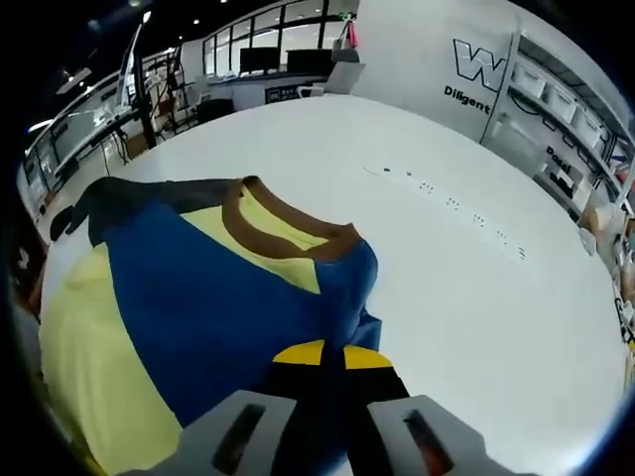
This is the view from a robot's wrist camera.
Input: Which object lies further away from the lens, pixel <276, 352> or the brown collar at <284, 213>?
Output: The brown collar at <284, 213>.
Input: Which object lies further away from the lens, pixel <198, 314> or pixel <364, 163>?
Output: Pixel <364, 163>.
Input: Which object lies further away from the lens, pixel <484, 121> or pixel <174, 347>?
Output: Pixel <484, 121>.
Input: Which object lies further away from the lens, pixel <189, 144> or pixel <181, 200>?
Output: Pixel <189, 144>.
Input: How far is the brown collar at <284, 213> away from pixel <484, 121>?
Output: About 245.1 cm.
